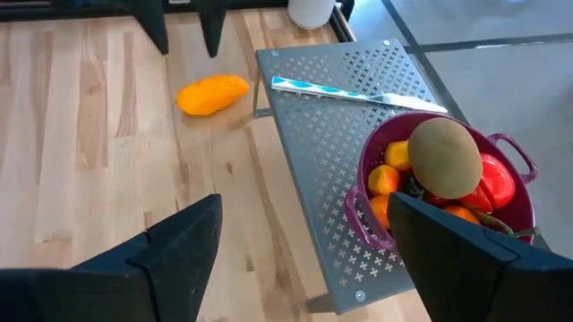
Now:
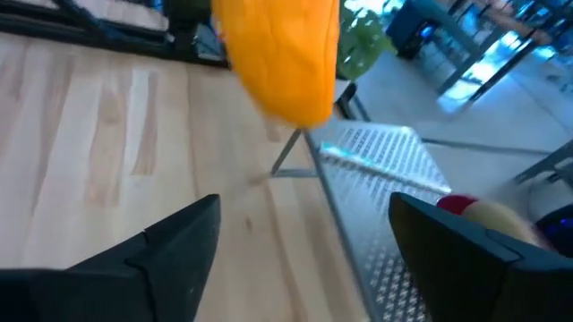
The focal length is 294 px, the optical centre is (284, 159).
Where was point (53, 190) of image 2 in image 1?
[51, 162]
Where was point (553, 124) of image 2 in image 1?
out of view
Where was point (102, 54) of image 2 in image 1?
[77, 23]
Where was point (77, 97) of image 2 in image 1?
[59, 73]
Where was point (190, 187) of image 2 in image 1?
[171, 141]
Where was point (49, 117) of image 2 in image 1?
[38, 97]
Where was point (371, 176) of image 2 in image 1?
[334, 105]
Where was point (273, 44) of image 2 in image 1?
out of view
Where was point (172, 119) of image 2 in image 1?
[149, 77]
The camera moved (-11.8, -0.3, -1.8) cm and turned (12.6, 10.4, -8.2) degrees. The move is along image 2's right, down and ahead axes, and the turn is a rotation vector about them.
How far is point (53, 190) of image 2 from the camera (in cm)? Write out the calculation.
Match in image 1: (51, 162)
Lens distortion: small
Corrected for the turn = (51, 162) rotated by (-12.6, -10.4, 8.2) degrees = (-59, 190)
Disparity in x = -59 - 53 = -112 px
Pixels from centre = -59 - 284 = -343 px
Depth = (focal length * move right - pixels from centre * move ahead) / disparity = (294 * (-11.8) - (-343) * (-1.8)) / (-112) = (-3469.2 - 617.4) / (-112) = -4086.6 / (-112) = 36.5 cm
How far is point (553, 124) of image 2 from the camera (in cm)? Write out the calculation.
Match in image 1: out of view, so can't triangulate
Depth ~ 357.8 cm
